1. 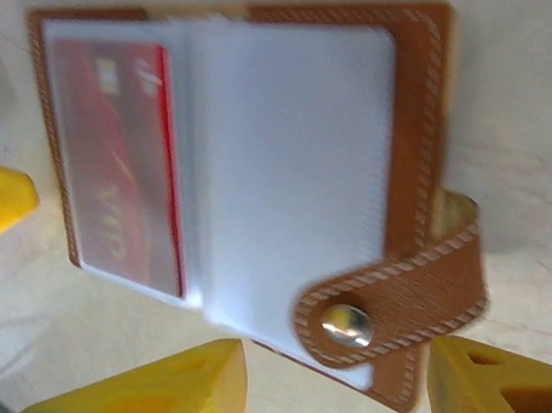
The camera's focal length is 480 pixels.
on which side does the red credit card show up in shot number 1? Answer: Left
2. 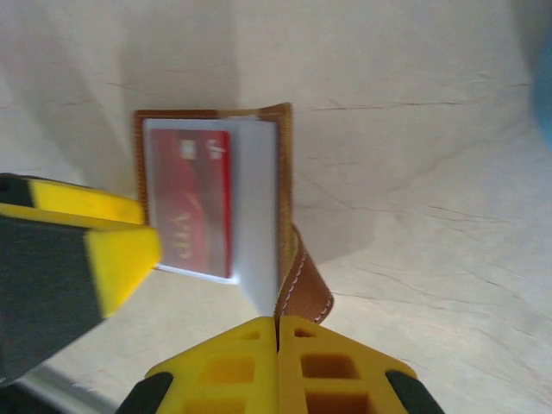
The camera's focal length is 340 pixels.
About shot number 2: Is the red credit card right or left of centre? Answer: Left
